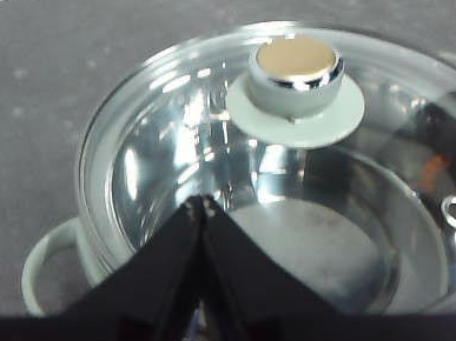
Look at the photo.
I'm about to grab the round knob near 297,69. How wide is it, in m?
0.044 m.
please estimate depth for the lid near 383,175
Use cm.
35.7 cm.
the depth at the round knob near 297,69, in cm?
25.0 cm.
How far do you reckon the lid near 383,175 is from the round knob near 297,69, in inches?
5.8 in.
